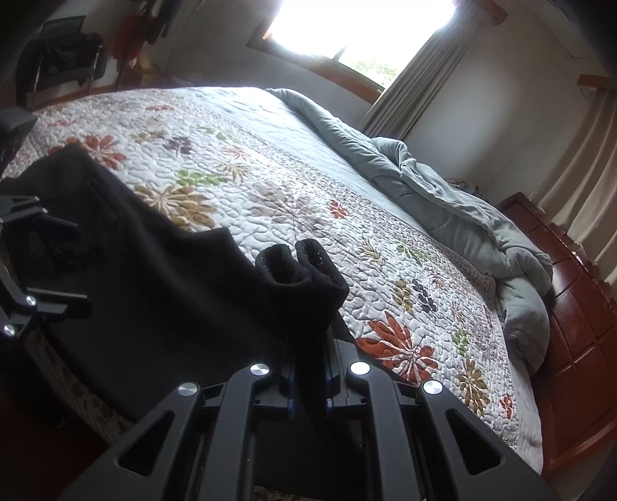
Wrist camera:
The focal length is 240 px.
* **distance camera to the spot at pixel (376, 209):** 0.682m
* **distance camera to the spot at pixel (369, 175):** 0.930m
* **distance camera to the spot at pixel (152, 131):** 0.378m
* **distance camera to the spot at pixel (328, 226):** 0.447m
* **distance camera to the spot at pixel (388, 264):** 0.464m
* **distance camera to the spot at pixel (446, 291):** 0.520m
